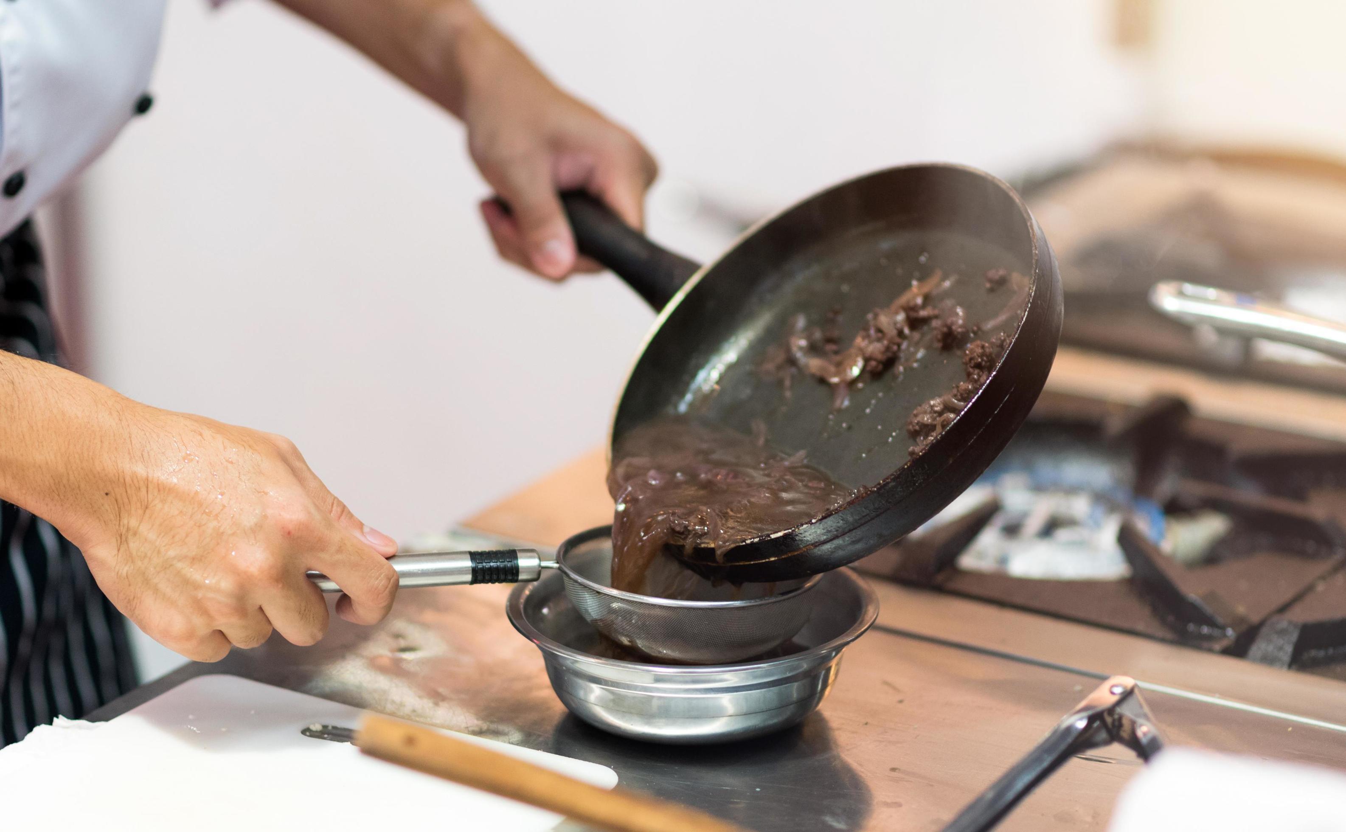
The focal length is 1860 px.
### What's the distance to the fine mesh strainer near (628, 611) from the camera position? (Unit: mm) A rough figure will do. Number only.
821

### how far past the stainless steel bowl near (692, 685) is the black frying pan near (851, 277), depth-wise
(Unit: mm) A rough figure will do. Number only.
164

### Need to know if point (388, 656) is further from the camera than point (905, 486).
Yes.

### What depth does the camera see point (226, 451) at? (Unit: mm) A rough figure will do. Number only.
794

### Would point (807, 223) be more than 500 mm from the camera in this shot?
Yes.

